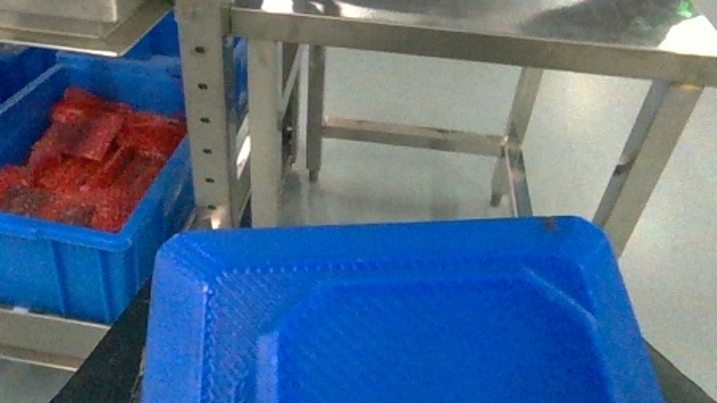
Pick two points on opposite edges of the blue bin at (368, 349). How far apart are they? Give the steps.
True span ≈ 5.0 cm
Edge pixels: (146, 349), (644, 349)
Span in pixels = 644 - 146 = 498 px
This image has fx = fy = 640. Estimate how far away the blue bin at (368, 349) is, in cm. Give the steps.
Depth = focal length × true span / span in pixels = 640 × 5.0 / 498 = 6.4 cm
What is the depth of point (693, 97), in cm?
70.2
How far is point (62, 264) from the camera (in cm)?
83.3
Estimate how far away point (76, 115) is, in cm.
118.2
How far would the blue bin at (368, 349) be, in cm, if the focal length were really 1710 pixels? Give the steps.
Depth = focal length × true span / span in pixels = 1710 × 5.0 / 498 = 17.2 cm
